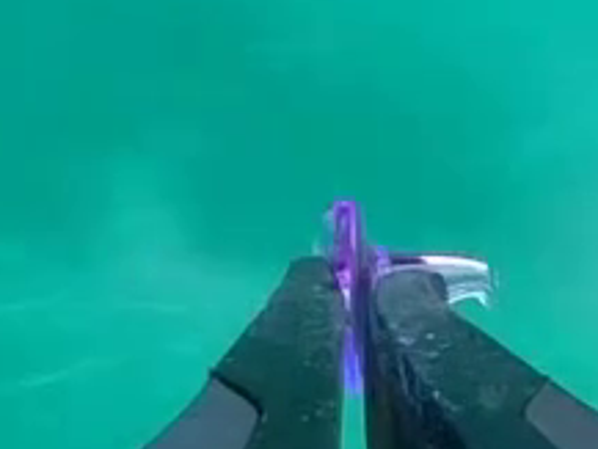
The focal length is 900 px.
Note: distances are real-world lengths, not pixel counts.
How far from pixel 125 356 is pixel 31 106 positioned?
0.171ft

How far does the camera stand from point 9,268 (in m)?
0.173

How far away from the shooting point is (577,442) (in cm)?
6.6

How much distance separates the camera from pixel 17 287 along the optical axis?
0.174 metres

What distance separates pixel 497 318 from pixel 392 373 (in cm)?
10.1

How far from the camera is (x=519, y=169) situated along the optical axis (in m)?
0.175

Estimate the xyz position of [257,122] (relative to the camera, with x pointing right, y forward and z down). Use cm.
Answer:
(-0.8, 17.0, -1.9)

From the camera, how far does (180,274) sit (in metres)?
0.175

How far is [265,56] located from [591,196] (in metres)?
0.069

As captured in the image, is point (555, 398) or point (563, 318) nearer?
point (555, 398)

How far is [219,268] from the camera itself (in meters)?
0.176

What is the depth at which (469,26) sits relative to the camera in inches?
6.61

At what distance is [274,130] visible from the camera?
0.170 meters

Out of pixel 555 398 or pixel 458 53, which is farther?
pixel 458 53

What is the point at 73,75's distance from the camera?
0.541 feet

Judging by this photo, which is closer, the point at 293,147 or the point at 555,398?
the point at 555,398

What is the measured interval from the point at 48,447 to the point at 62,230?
4.5cm

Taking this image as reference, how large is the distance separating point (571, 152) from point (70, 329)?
0.339ft

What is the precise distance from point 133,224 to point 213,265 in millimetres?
17

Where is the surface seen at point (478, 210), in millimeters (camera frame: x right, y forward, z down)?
(35, 176, -3)

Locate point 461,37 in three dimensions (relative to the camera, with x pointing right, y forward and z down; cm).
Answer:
(3.1, 16.8, -3.5)
